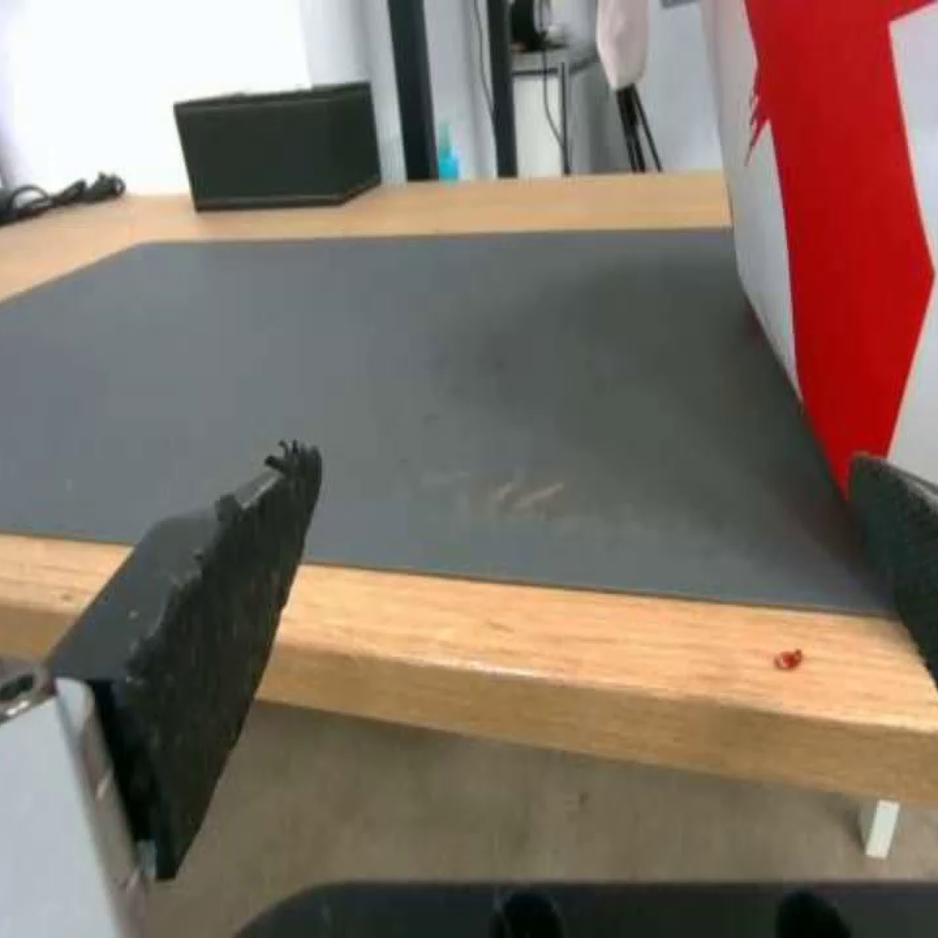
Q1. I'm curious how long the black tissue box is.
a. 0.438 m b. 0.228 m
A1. b

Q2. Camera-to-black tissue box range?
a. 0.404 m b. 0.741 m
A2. b

